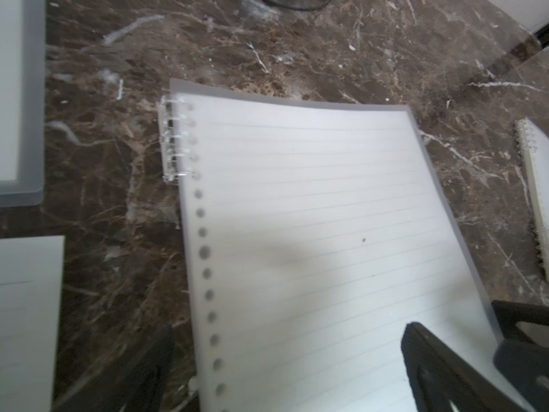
Prompt: Find the depth of pixel (53,73). In cm, please.
Response: 12.0

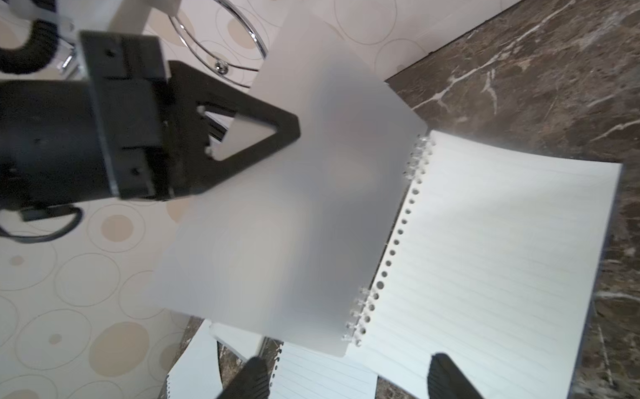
Prompt: Find the depth of pixel (604,20). In cm, please.
Response: 24.7

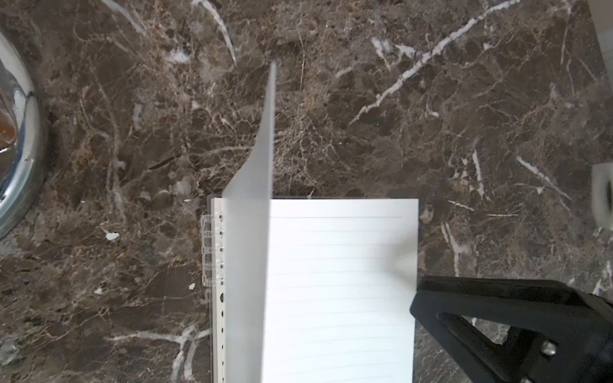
Prompt: Find the depth of pixel (453,128). In cm, please.
Response: 32.0

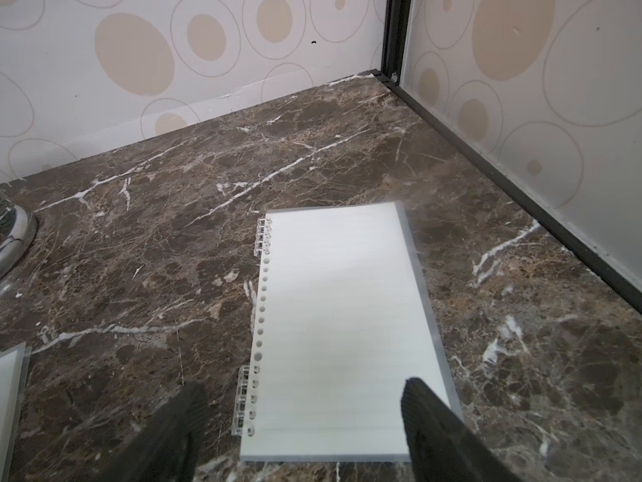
Prompt: Find the depth of pixel (475,119). In cm, please.
Response: 40.9

